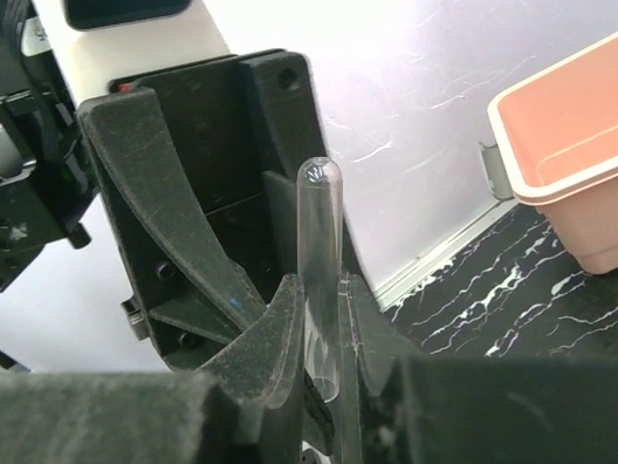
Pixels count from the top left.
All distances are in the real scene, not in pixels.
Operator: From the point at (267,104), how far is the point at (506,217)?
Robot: The vector from the point at (267,104) to the point at (506,217) has a length of 0.551 m.
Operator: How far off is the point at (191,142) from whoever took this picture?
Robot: The z-distance from the camera to the point at (191,142) is 0.172 m.
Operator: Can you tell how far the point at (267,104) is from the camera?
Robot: The z-distance from the camera to the point at (267,104) is 0.169 m.
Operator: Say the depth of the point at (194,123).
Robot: Relative to the camera, the point at (194,123) sits at a depth of 0.172 m.
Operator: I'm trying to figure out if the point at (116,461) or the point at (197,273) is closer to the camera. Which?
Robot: Of the point at (197,273) and the point at (116,461), the one nearer the lens is the point at (116,461).
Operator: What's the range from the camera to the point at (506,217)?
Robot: Along the camera's viewing axis, the point at (506,217) is 0.649 m out.
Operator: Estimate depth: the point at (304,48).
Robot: The point at (304,48) is at a depth of 0.610 m.
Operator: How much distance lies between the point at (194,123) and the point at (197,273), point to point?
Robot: Measured point to point, the point at (194,123) and the point at (197,273) are 0.053 m apart.
